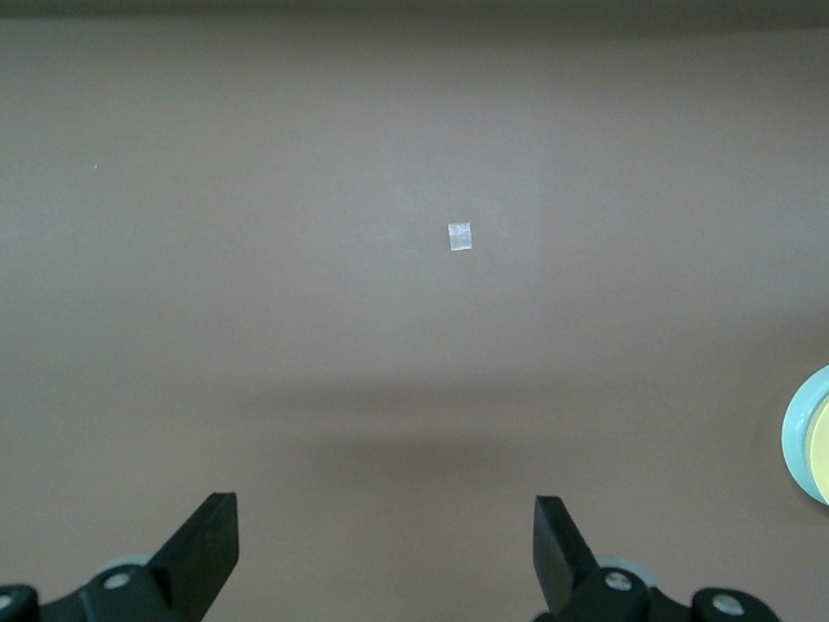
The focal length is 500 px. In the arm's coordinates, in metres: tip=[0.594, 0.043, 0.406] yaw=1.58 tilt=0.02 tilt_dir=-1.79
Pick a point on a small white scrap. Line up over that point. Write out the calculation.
Small white scrap: at (459, 230)
Spot straight below the gripper: (418, 341)
Gap right in the picture ≈ 0.048 m
Gap up in the picture ≈ 0.125 m
Picture right, in the arm's axes = (cos(yaw), sin(yaw)) = (cos(1.58), sin(1.58)) = (-0.009, 1.000)
Picture up, in the arm's axes = (-sin(yaw), cos(yaw)) = (-1.000, -0.009)
Move = gap right × picture right + gap up × picture up = 0.048 × (-0.009, 1.000) + 0.125 × (-1.000, -0.009) = (-0.125, 0.047) m
Goal = tip + move = (0.594, 0.043) + (-0.125, 0.047) = (0.469, 0.090) m
Length of the move = √((-0.125)² + 0.047²) = 0.134 m
Lined up before the move (within 0.02 m)? 0.134 ≥ 0.02, so no
